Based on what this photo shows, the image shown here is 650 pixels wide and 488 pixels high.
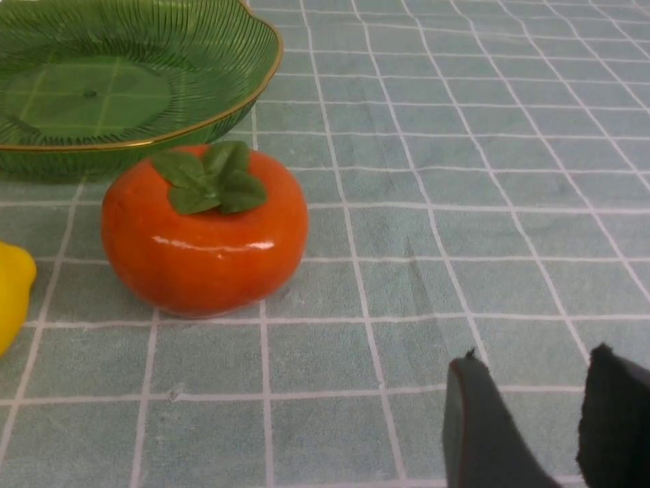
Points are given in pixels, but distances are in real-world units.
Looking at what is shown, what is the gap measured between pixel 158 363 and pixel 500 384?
0.14 meters

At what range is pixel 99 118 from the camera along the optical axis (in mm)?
384

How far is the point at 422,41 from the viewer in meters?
0.51

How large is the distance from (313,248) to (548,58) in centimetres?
30.6

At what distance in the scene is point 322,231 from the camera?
32.4 cm

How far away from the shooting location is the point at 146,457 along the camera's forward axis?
0.22 metres

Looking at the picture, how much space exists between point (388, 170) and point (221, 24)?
176 mm

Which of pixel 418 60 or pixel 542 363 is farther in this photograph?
pixel 418 60

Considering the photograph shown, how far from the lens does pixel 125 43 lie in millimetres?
454

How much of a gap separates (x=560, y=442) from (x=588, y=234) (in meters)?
0.14

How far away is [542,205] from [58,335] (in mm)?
268

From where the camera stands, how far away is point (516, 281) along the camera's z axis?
0.31 metres

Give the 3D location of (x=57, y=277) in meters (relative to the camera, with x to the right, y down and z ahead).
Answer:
(-0.124, 0.016, 0.281)

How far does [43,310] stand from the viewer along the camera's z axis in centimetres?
26.6

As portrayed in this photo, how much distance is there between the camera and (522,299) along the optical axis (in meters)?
0.30

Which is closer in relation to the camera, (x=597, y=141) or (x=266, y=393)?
(x=266, y=393)

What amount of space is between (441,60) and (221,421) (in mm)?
354

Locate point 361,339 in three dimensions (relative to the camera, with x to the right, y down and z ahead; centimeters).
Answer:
(1.6, 4.3, 27.4)

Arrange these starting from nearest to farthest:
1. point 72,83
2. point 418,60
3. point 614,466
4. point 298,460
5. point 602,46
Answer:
point 614,466, point 298,460, point 72,83, point 418,60, point 602,46

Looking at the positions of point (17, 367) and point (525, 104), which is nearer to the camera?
point (17, 367)

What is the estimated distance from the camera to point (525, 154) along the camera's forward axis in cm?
40.0

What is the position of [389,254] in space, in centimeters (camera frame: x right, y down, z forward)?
(3.3, 0.5, 31.7)

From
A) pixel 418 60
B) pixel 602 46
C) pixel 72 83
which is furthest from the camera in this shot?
pixel 602 46
